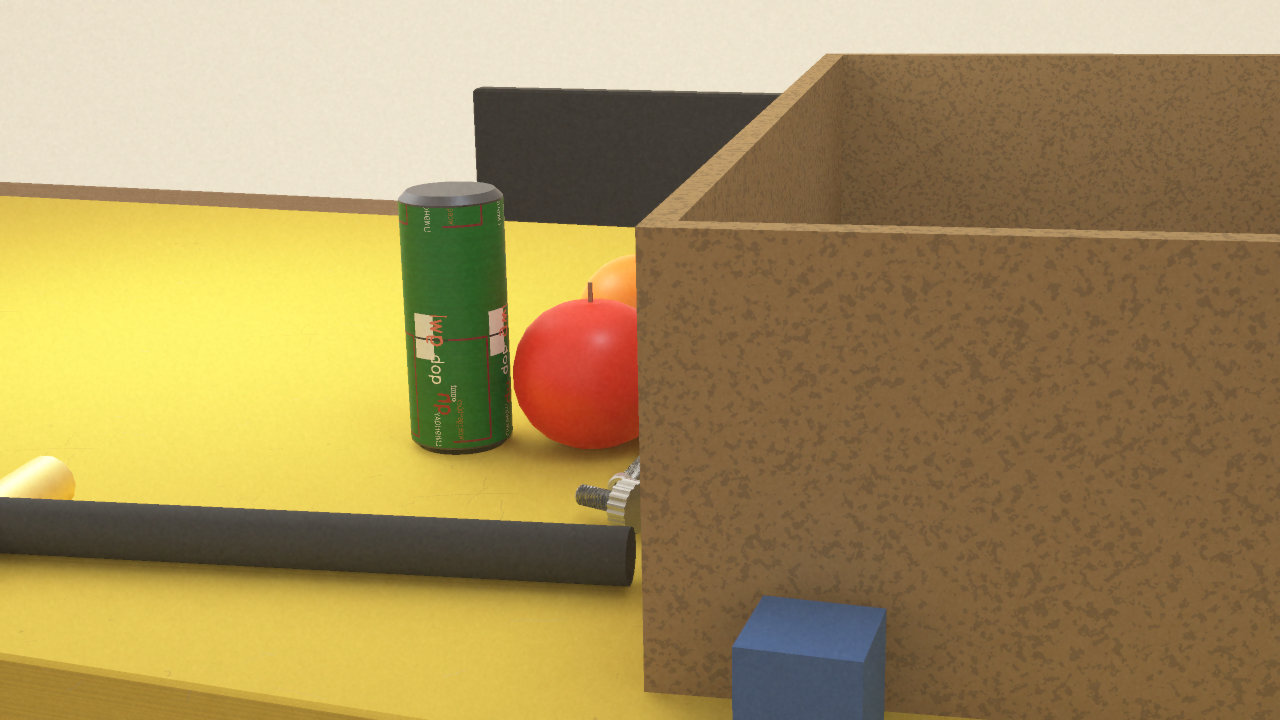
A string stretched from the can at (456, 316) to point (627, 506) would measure 15.6 cm.
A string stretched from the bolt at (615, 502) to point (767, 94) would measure 159.9 cm.
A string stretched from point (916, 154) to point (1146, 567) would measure 59.9 cm.
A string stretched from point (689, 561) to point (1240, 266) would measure 20.7 cm.
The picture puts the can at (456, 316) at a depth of 84.7 cm.
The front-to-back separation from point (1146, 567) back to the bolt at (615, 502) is 19.2 cm.
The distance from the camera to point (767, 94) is 228.3 cm.
